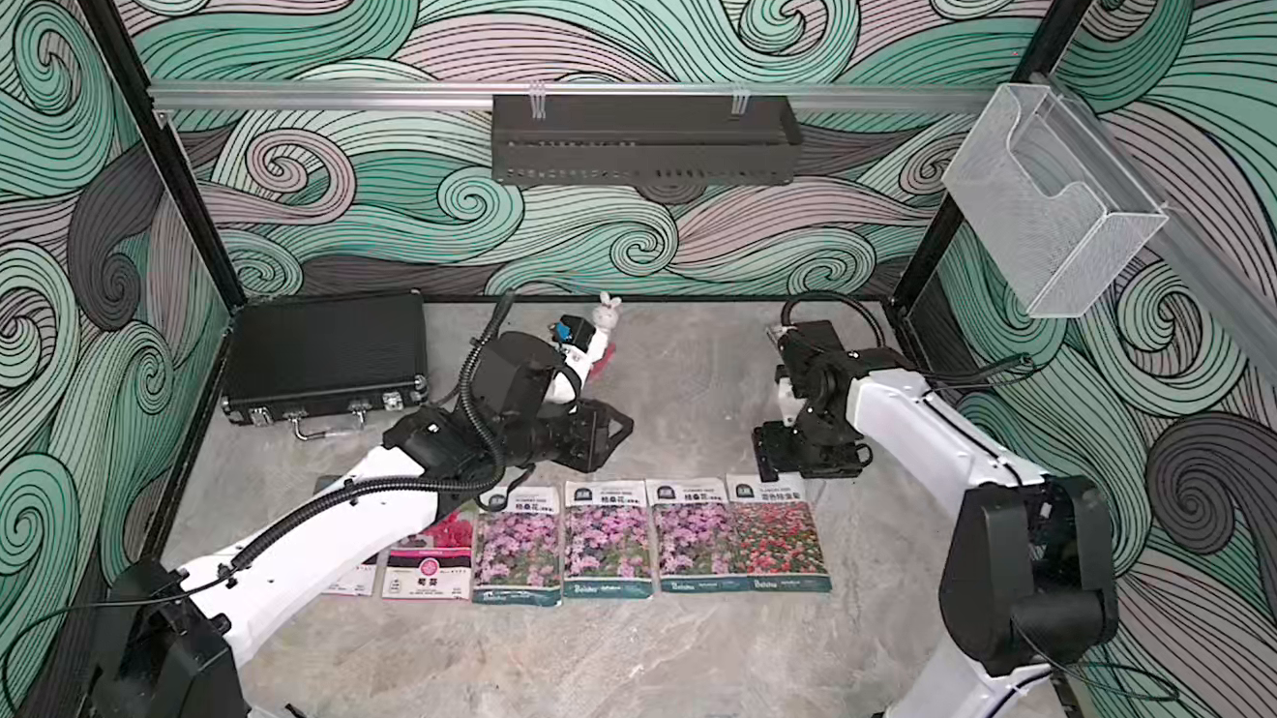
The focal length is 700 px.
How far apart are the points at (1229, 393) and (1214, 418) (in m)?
0.03
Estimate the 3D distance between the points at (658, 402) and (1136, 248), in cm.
59.8
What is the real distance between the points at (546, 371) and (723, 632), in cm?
47.8
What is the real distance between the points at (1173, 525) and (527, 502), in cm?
73.2
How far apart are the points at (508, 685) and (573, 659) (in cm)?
8.3
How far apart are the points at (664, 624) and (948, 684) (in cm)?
35.8
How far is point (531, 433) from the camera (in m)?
0.65
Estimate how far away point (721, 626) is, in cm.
87.3
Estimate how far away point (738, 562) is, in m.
0.92
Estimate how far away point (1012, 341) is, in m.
1.01
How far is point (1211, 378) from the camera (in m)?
0.71
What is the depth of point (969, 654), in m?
0.51
